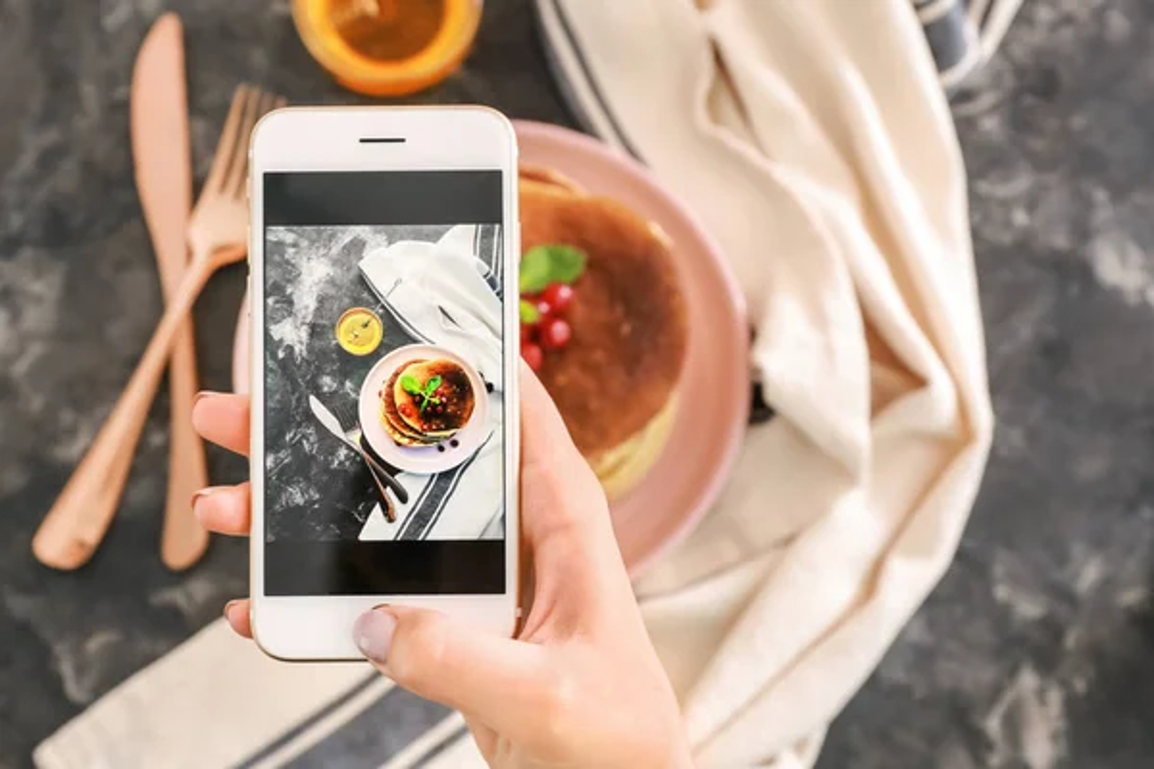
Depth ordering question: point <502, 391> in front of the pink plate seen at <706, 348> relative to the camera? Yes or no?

yes

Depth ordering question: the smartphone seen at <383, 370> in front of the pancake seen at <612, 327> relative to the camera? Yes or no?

yes

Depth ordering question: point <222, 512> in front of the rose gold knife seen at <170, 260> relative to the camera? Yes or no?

yes

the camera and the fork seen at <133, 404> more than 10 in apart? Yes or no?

yes

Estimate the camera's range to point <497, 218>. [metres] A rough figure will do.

0.47

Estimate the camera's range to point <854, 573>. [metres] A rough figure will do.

0.58

